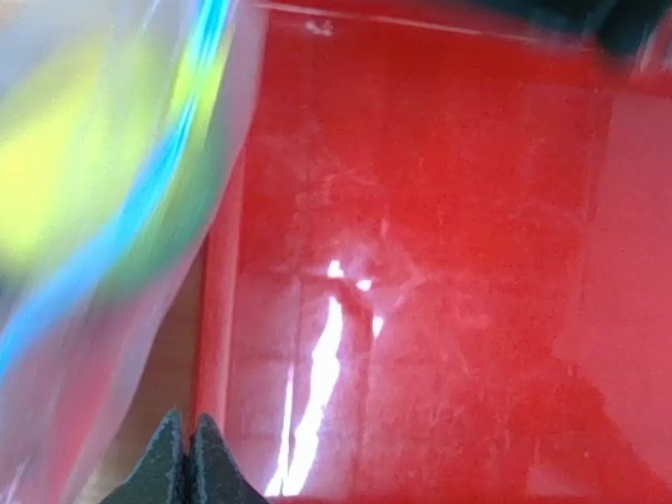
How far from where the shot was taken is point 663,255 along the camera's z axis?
0.485 m

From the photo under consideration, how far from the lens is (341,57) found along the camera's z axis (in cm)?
41.9

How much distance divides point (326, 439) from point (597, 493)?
16.0 centimetres

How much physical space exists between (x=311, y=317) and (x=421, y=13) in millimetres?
157

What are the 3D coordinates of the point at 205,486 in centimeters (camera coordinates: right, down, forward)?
(-1.7, 3.0, 10.4)

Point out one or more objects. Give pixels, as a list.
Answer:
- small plastic fake food [66, 173]

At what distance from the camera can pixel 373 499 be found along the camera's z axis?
16.72 inches

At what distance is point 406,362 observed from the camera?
43.1 centimetres

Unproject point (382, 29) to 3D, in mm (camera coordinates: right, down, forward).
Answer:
(20, -108, 426)

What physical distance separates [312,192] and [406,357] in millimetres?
97

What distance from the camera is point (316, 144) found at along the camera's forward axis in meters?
0.414

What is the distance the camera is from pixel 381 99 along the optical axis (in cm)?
42.6

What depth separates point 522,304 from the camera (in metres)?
0.454

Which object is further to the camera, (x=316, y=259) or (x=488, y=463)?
(x=488, y=463)

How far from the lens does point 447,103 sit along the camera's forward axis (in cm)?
43.9

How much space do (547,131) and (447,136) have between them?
57 millimetres

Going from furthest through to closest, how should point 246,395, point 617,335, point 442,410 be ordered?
point 617,335, point 442,410, point 246,395

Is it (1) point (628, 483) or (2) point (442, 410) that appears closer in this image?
(2) point (442, 410)
